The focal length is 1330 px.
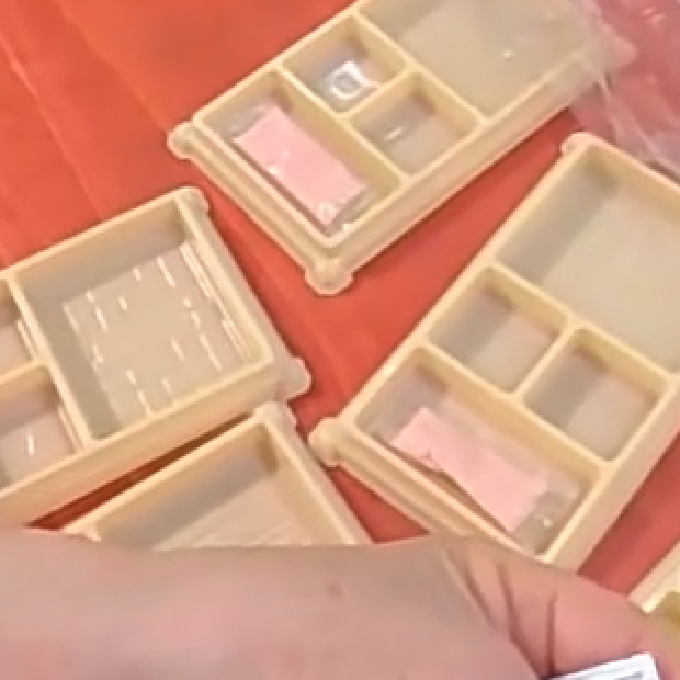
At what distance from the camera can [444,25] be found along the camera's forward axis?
45.2cm

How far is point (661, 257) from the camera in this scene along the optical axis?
0.408 m

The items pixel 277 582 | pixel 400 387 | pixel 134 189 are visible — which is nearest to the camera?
pixel 277 582

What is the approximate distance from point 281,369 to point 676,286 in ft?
0.398

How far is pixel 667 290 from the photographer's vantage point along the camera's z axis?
0.403m

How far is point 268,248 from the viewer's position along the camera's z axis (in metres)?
0.412

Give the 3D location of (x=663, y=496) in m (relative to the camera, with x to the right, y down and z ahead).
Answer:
(0.090, 0.043, 0.378)

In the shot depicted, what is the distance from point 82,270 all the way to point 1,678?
170 millimetres

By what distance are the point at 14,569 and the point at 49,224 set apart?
178 mm

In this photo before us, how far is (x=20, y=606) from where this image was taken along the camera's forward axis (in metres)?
0.264

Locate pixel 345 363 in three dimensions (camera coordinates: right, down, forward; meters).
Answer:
(0.002, 0.007, 0.396)

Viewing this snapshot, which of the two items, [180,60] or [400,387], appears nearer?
[400,387]

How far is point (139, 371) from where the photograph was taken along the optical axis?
1.308ft

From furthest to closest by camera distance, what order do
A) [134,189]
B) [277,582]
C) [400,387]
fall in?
[134,189], [400,387], [277,582]

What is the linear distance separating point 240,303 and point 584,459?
0.373 ft

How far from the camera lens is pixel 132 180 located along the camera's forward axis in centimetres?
42.8

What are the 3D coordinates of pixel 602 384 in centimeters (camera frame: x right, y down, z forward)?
(7.6, 1.3, 39.1)

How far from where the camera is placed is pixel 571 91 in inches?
16.90

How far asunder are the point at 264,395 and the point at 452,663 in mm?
144

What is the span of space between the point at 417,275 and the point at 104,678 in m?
0.187

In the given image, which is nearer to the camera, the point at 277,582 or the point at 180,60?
the point at 277,582

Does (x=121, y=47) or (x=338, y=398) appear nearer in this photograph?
(x=338, y=398)

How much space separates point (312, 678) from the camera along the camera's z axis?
248 mm
